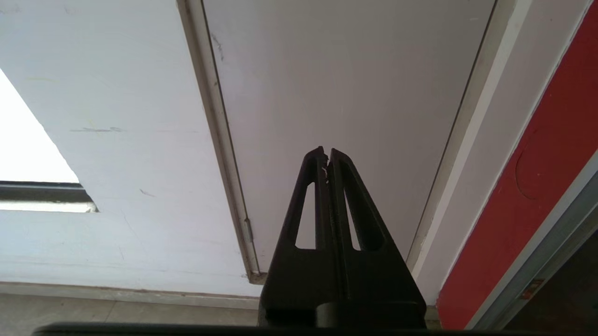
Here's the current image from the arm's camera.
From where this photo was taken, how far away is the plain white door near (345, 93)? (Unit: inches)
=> approx. 24.9 in
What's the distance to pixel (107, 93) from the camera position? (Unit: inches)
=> approx. 24.9 in
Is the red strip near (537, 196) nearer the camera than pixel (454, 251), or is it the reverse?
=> the red strip near (537, 196)
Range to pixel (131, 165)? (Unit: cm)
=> approx. 76.0 cm
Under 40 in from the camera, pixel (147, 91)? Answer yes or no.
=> yes
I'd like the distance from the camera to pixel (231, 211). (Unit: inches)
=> approx. 33.6 in
